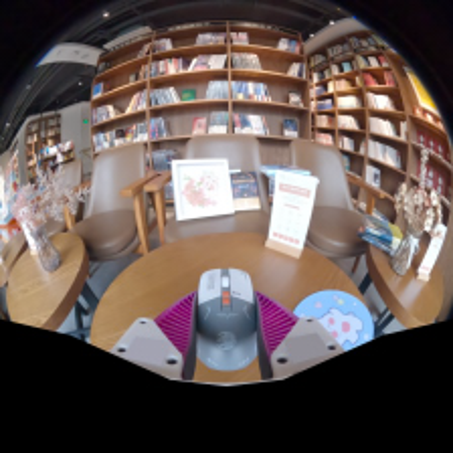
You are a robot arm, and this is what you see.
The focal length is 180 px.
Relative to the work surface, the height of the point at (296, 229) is 74 millimetres.
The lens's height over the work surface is 292 millimetres.
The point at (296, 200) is 149 millimetres above the work surface.
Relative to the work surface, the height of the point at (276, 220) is 81 millimetres.
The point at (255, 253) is 0 millimetres above the work surface.
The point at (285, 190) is 168 millimetres above the work surface.
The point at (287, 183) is 187 millimetres above the work surface.
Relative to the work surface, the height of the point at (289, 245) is 22 millimetres.
